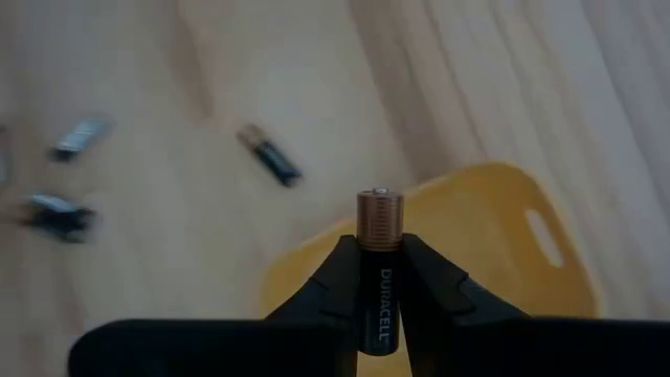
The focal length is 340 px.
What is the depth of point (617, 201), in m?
0.215
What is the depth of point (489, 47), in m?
0.224
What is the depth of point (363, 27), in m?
0.229
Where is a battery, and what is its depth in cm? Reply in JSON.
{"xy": [254, 139], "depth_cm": 23.1}
